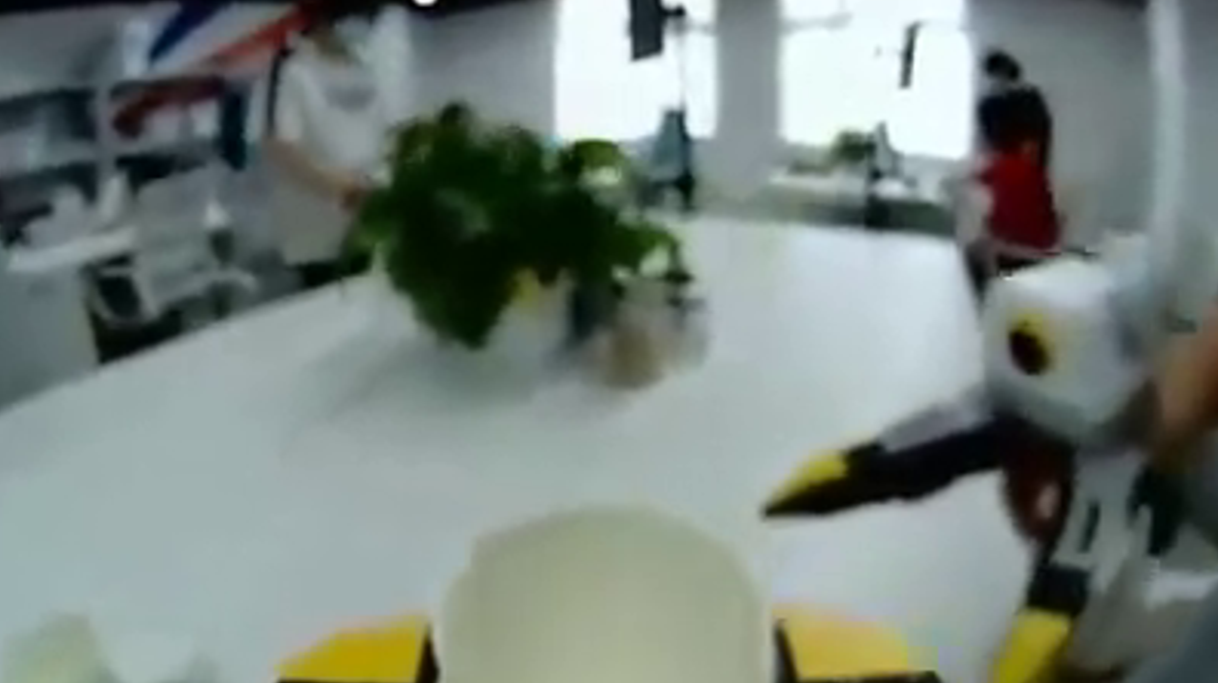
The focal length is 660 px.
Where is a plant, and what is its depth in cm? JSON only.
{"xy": [481, 216], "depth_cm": 63.3}
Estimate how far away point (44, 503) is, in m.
0.48
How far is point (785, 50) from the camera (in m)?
4.84
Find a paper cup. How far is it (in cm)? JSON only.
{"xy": [604, 635], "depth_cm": 11.4}
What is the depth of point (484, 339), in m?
0.73
